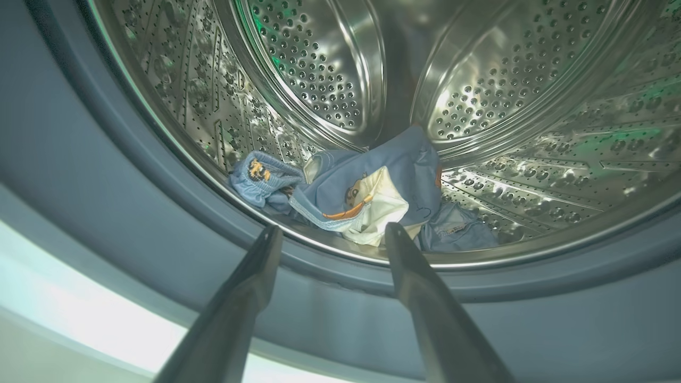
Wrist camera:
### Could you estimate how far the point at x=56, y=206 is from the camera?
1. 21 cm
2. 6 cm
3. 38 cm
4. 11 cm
4.

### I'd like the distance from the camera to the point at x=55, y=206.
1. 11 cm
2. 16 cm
1.

